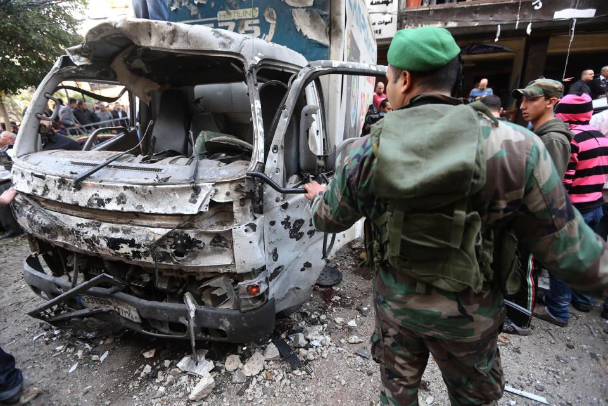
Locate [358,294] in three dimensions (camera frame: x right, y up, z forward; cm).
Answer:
(58, -98, 335)

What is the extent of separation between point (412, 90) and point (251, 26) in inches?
104

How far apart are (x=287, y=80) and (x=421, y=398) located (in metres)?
2.79

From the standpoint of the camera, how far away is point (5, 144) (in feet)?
15.8

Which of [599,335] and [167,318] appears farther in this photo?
[599,335]

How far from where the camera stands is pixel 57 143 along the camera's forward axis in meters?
4.33

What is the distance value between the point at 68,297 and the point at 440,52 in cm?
256

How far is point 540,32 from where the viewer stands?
26.2ft

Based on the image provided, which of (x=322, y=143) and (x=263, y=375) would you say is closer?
(x=263, y=375)

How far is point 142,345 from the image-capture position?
2.62 meters

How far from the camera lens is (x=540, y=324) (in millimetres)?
2908

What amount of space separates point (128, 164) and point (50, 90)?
1.37m

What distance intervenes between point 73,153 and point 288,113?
1.94 m

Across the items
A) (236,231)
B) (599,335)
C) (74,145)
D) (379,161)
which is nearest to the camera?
(379,161)

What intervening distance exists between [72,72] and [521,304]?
3924 mm

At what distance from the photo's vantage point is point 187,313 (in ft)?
6.59

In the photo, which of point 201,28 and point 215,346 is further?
point 215,346

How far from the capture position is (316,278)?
2.61 meters

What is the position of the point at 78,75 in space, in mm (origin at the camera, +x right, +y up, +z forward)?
(-2108, 1189, 2916)

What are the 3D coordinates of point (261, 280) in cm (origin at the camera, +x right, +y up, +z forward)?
(-28, -51, 203)

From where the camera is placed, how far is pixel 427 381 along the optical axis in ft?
7.48

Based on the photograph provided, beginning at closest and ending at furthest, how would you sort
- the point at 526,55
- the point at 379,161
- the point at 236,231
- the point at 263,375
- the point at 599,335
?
the point at 379,161
the point at 236,231
the point at 263,375
the point at 599,335
the point at 526,55

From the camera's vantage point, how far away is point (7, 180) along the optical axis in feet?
17.3
